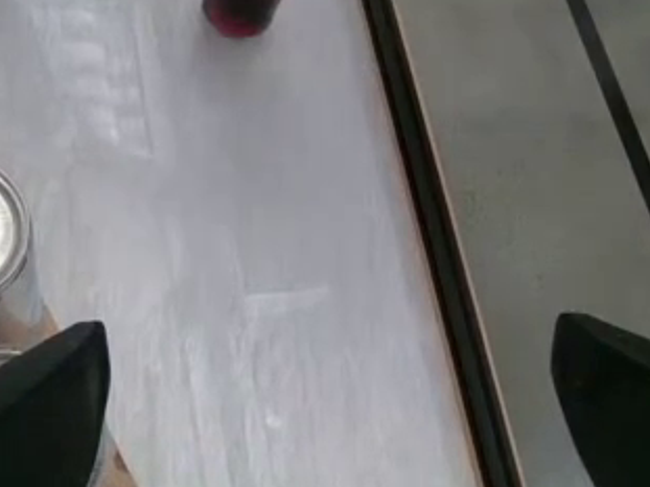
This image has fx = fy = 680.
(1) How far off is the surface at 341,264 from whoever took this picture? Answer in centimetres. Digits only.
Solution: 55.2
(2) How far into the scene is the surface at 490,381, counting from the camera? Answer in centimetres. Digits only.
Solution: 55.4
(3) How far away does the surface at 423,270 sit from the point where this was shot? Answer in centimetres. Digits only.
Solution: 57.7
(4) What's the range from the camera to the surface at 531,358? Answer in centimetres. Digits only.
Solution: 160.7
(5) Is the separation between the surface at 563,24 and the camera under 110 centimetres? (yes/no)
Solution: no
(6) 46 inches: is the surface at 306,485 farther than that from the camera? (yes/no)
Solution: no
